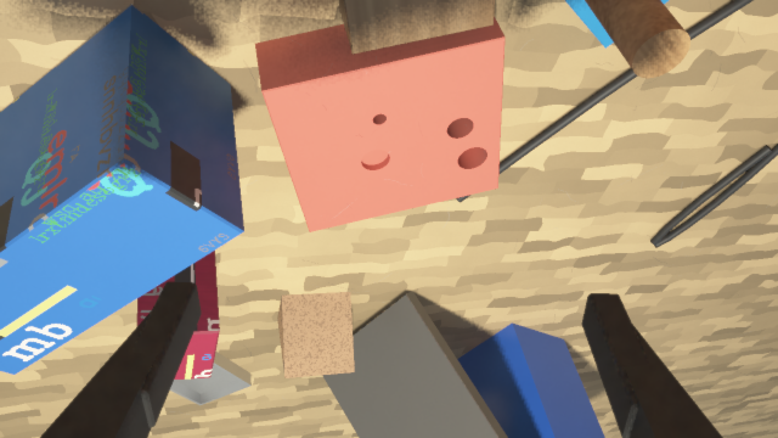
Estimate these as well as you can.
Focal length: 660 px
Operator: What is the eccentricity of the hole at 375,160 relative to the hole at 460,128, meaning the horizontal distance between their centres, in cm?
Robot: 3.9
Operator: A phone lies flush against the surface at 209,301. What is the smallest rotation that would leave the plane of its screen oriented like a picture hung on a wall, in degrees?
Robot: 0
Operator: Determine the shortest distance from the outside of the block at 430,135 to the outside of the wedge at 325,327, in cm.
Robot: 9.8
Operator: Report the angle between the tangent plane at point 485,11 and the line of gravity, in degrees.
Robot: 90
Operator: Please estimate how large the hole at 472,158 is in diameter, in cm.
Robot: 1.4
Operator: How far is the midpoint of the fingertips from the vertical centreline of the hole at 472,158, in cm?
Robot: 9.5
